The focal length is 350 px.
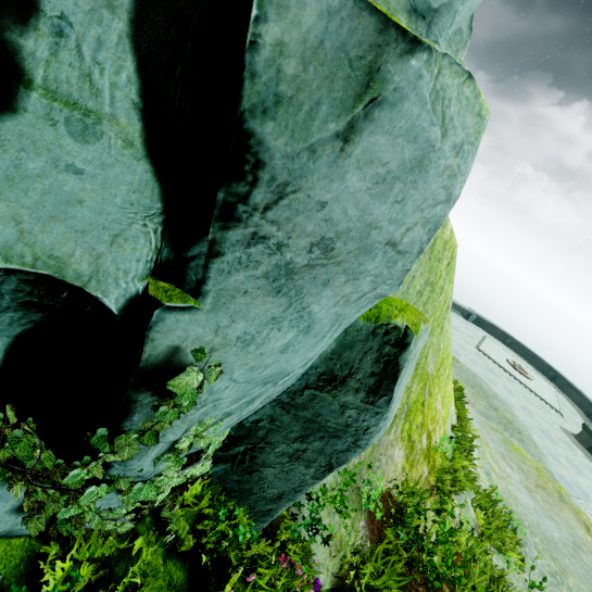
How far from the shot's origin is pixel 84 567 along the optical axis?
8.65 ft

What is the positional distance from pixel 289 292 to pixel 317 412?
1.63 meters

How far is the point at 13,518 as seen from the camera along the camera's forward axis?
2.59 metres

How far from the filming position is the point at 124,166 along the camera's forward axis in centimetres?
174

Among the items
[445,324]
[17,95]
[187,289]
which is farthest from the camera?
[445,324]

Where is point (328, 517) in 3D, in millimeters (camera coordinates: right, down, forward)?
(422, 2879, 4573)

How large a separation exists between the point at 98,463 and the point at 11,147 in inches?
79.8

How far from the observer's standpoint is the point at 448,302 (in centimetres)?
608

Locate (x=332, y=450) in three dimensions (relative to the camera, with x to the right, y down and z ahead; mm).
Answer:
(371, 1554, 3536)

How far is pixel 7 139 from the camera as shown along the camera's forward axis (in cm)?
148

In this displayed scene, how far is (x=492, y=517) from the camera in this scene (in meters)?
7.07

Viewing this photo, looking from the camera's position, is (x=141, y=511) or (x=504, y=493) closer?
(x=141, y=511)

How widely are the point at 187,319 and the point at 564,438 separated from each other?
21786mm

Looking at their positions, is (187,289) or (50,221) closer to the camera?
(50,221)

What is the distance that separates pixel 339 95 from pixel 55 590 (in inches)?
147

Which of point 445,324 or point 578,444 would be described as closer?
point 445,324

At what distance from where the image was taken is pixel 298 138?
1.74m

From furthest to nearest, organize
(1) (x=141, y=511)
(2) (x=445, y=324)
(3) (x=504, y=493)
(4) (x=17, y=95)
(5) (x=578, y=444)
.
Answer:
(5) (x=578, y=444), (3) (x=504, y=493), (2) (x=445, y=324), (1) (x=141, y=511), (4) (x=17, y=95)

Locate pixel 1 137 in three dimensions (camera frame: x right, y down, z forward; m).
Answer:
(-1.27, -0.68, 1.47)

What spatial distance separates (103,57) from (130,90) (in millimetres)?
163

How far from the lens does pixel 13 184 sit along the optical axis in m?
1.53

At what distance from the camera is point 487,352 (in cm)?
2309

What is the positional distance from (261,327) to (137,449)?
118 centimetres
